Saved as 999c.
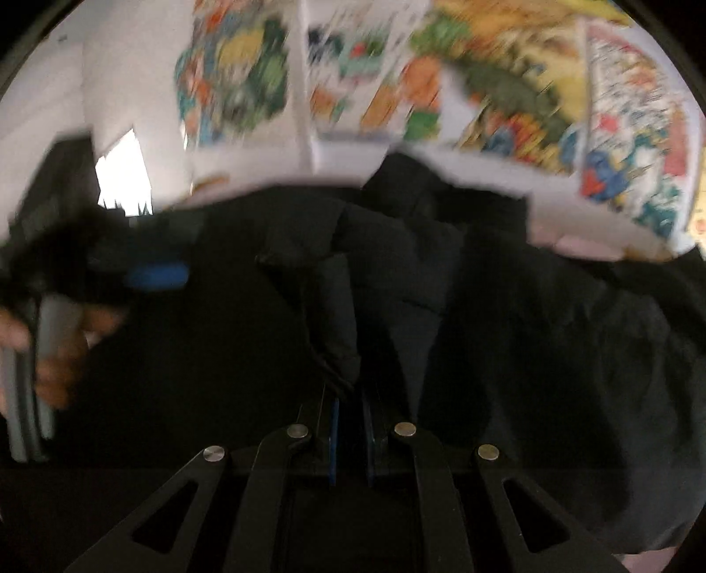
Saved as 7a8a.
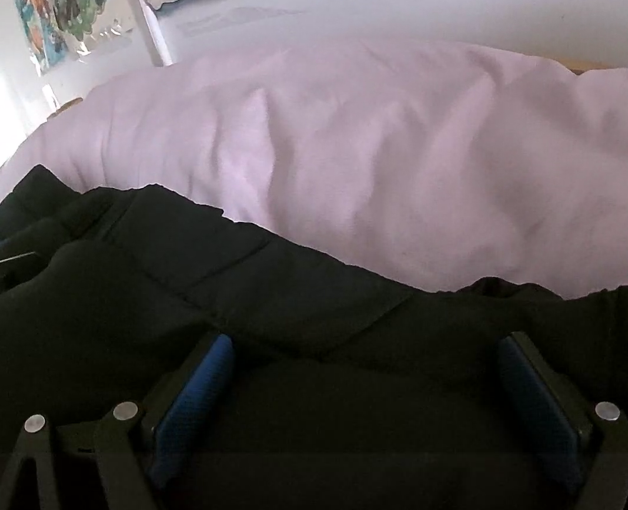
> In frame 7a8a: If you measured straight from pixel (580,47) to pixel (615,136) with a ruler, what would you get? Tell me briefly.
Approximately 16.6 centimeters.
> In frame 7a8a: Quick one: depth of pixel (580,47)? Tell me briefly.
Around 20.9 centimeters.
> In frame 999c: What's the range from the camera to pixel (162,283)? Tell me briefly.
Somewhere near 18.0 centimeters.
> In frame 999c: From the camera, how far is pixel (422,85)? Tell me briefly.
Depth: 33.5 centimeters.
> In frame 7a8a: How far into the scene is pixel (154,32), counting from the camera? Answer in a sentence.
The depth is 40.7 centimeters.
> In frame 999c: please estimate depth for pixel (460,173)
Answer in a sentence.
Its depth is about 41.6 centimeters.
